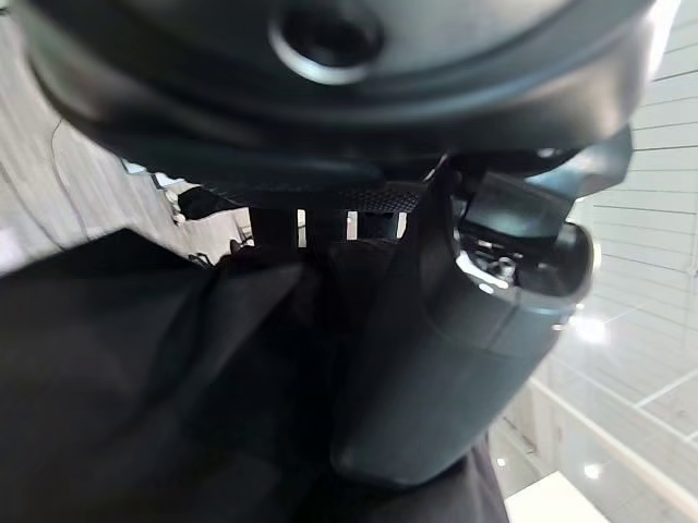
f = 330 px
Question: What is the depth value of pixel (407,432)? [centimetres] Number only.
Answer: 7.9

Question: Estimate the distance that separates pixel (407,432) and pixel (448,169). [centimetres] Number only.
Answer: 6.1

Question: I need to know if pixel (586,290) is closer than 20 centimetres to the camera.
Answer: Yes

